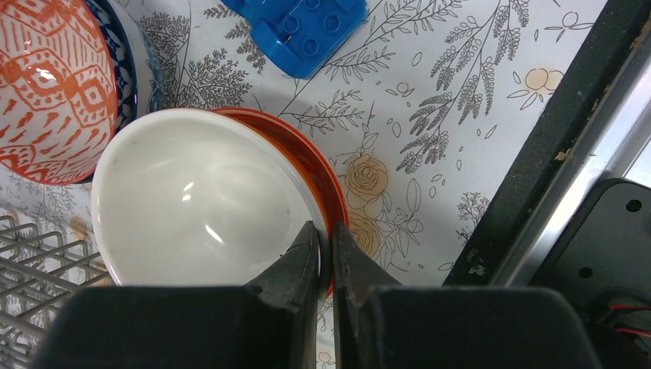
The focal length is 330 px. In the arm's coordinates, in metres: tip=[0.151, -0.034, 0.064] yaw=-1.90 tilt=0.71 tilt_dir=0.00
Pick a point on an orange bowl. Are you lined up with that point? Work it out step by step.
Orange bowl: pixel (308, 155)
Where the gripper would land if it went straight down: (355, 196)
Error right in the image ≈ -0.011 m
Error up in the image ≈ 0.031 m
Image right, in the arm's axes = (cos(yaw), sin(yaw)) = (cos(-1.90), sin(-1.90)) = (-0.323, -0.946)
Image up, in the arm's axes = (-sin(yaw), cos(yaw)) = (0.946, -0.323)
Move = error right * image right + error up * image up = -0.011 * (-0.323, -0.946) + 0.031 * (0.946, -0.323) = (0.033, 0.000) m
Goal = tip + move = (0.151, -0.034) + (0.033, 0.000) = (0.184, -0.034) m
Length of the move = sqrt(0.033^2 + 0.000^2) = 0.033 m
Lined up (within 0.02 m)? 0.033 >= 0.02, so no
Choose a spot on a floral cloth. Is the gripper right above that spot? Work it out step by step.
Floral cloth: pixel (417, 108)
Where the gripper would land if it went straight down: (355, 196)
Error right in the image ≈ 0.036 m
Error up in the image ≈ 0.053 m
Image right, in the arm's axes = (cos(yaw), sin(yaw)) = (cos(-1.90), sin(-1.90)) = (-0.323, -0.946)
Image up, in the arm's axes = (-sin(yaw), cos(yaw)) = (0.946, -0.323)
Move = error right * image right + error up * image up = 0.036 * (-0.323, -0.946) + 0.053 * (0.946, -0.323) = (0.039, -0.051) m
Goal = tip + move = (0.151, -0.034) + (0.039, -0.051) = (0.190, -0.085) m
Length of the move = sqrt(0.039^2 + (-0.051)^2) = 0.064 m
Lined up (within 0.02 m)? 0.064 >= 0.02, so no
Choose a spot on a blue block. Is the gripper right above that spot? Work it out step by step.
Blue block: pixel (302, 28)
Where the gripper would land if it went straight down: (355, 196)
Error right in the image ≈ -0.024 m
Error up in the image ≈ 0.094 m
Image right, in the arm's axes = (cos(yaw), sin(yaw)) = (cos(-1.90), sin(-1.90)) = (-0.323, -0.946)
Image up, in the arm's axes = (-sin(yaw), cos(yaw)) = (0.946, -0.323)
Move = error right * image right + error up * image up = -0.024 * (-0.323, -0.946) + 0.094 * (0.946, -0.323) = (0.097, -0.008) m
Goal = tip + move = (0.151, -0.034) + (0.097, -0.008) = (0.248, -0.042) m
Length of the move = sqrt(0.097^2 + (-0.008)^2) = 0.097 m
Lined up (within 0.02 m)? 0.097 >= 0.02, so no
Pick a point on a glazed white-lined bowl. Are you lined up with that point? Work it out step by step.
Glazed white-lined bowl: pixel (193, 174)
Where the gripper would land if it went straight down: (355, 196)
Error right in the image ≈ -0.072 m
Error up in the image ≈ 0.021 m
Image right, in the arm's axes = (cos(yaw), sin(yaw)) = (cos(-1.90), sin(-1.90)) = (-0.323, -0.946)
Image up, in the arm's axes = (-sin(yaw), cos(yaw)) = (0.946, -0.323)
Move = error right * image right + error up * image up = -0.072 * (-0.323, -0.946) + 0.021 * (0.946, -0.323) = (0.043, 0.061) m
Goal = tip + move = (0.151, -0.034) + (0.043, 0.061) = (0.194, 0.027) m
Length of the move = sqrt(0.043^2 + 0.061^2) = 0.075 m
Lined up (within 0.02 m)? 0.075 >= 0.02, so no
